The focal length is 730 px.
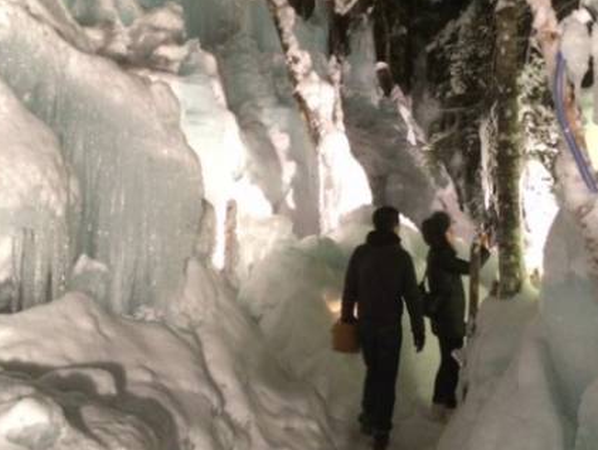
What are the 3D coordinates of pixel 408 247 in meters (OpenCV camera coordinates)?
(1.59, 0.33, 10.48)

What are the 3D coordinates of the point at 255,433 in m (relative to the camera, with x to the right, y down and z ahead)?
(-0.30, 1.47, 5.22)

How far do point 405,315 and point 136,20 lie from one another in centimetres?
555

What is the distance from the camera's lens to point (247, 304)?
8867 millimetres

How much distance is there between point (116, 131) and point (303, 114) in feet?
20.9

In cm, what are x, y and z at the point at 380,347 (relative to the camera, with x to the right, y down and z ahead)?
(67, 100, 600)

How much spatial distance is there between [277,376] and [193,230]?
4.96 ft

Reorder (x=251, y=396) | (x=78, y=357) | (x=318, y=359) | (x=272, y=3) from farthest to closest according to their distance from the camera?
(x=272, y=3)
(x=318, y=359)
(x=251, y=396)
(x=78, y=357)

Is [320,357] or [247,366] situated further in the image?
[320,357]

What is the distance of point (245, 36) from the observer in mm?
14257

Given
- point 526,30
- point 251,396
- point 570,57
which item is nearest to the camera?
point 570,57

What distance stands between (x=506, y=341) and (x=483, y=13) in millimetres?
13029

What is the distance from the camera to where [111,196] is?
557 centimetres

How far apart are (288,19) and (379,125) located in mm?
7054

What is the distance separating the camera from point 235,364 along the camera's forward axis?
5870 mm

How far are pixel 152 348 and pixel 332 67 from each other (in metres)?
12.8

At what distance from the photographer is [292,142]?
1330cm

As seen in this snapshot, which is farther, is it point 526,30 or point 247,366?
point 526,30

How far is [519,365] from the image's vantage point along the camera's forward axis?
4.55 meters

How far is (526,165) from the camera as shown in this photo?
13.1 meters

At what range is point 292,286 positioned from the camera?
8.73 m

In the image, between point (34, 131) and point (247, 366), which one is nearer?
point (34, 131)

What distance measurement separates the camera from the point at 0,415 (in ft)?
9.71
